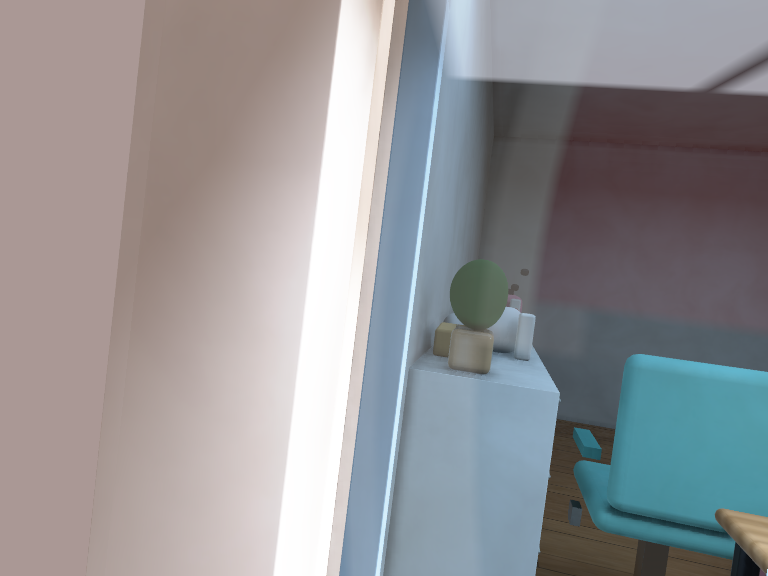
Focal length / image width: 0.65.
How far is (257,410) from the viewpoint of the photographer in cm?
43.6

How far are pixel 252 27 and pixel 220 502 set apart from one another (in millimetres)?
417

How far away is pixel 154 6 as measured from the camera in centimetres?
45.6

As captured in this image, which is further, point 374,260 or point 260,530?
point 374,260

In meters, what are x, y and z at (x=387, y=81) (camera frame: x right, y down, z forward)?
(0.004, -0.237, 0.577)

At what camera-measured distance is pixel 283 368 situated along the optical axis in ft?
1.412

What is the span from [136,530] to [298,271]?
0.941 feet

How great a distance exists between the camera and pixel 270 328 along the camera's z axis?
433 millimetres

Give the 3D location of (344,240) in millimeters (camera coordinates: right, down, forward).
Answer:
(-40, -48, 506)

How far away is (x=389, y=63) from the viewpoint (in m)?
0.577

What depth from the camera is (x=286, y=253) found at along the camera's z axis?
42.9 centimetres

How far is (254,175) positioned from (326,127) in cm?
7.5

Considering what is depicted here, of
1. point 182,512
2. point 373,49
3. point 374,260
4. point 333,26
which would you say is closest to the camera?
point 333,26

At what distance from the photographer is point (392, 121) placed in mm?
576

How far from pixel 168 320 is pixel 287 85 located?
0.765 ft

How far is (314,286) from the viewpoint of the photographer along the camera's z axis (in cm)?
43.9

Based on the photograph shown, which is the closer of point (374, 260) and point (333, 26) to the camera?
point (333, 26)

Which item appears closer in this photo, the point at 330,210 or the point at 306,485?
the point at 330,210

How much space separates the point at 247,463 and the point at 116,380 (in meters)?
0.149

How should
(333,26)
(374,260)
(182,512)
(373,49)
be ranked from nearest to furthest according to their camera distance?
(333,26) < (182,512) < (373,49) < (374,260)

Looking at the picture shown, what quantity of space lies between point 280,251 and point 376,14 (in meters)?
0.275

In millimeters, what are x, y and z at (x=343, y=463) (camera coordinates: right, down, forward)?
(-48, 207, 592)

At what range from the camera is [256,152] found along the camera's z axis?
0.435m
